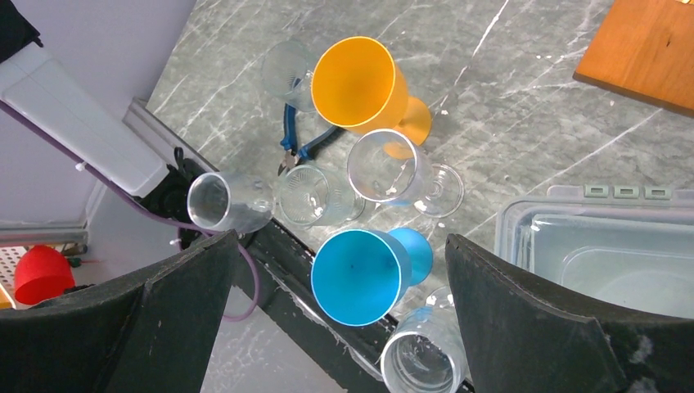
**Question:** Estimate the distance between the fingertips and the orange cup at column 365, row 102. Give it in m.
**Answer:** Approx. 0.275 meters.

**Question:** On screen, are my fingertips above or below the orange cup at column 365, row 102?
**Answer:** Below.

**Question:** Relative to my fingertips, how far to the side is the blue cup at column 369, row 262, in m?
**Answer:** 0.023 meters right.

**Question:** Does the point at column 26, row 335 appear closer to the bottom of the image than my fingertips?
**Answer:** Yes.

